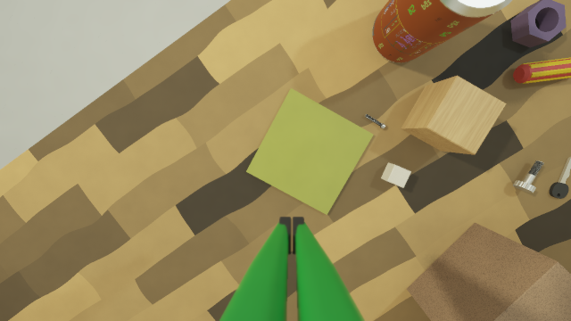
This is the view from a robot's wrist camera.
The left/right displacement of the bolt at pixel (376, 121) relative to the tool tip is 9.8 centimetres right.
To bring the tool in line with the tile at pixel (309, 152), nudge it right.
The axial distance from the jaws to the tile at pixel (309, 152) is 17.7 centimetres.
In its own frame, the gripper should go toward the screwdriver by 27.0 centimetres right and 10.4 centimetres up.
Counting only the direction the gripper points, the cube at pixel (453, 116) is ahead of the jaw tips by 13.1 centimetres.
